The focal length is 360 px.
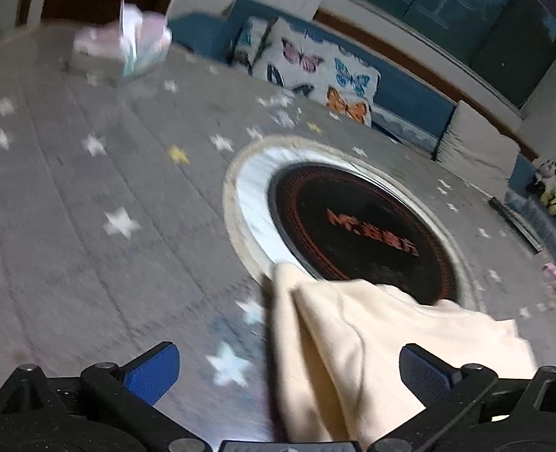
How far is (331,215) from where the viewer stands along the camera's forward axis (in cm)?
34.9

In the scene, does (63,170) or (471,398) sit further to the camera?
(63,170)

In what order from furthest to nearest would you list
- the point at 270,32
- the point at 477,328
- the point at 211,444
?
1. the point at 270,32
2. the point at 477,328
3. the point at 211,444

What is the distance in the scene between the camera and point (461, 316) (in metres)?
0.28

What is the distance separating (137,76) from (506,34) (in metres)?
3.07

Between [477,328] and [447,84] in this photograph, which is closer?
[477,328]

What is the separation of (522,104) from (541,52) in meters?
0.55

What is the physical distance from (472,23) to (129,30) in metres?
2.86

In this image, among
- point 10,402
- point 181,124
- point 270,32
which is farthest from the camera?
point 270,32

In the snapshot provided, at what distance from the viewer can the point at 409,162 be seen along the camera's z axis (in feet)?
1.92

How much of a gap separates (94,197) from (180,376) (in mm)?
142

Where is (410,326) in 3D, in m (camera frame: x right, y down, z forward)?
(0.096, 0.072, 0.235)

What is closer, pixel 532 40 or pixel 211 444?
pixel 211 444

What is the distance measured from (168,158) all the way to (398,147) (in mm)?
468

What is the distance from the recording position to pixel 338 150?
1.555ft

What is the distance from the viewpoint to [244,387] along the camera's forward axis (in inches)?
6.85

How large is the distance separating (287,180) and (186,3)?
1.83 metres

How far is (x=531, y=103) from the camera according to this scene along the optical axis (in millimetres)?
2428

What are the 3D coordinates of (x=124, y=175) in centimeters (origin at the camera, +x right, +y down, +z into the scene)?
(-12.0, -4.1, 25.8)

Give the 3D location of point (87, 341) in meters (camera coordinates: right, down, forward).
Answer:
(-0.098, 0.056, 0.155)

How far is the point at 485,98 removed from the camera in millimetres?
2383

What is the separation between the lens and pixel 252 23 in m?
1.57

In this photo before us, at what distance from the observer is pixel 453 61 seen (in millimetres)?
2224
